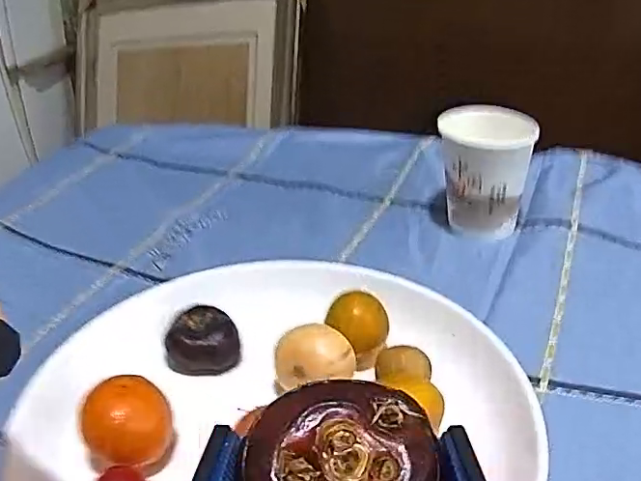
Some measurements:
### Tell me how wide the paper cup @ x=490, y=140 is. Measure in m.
Around 0.060 m.

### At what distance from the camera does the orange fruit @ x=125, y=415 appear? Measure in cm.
Around 25.6 cm.

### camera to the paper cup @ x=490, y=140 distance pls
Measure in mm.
Around 421 mm.

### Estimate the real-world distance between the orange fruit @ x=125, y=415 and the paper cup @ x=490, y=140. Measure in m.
Around 0.316 m.

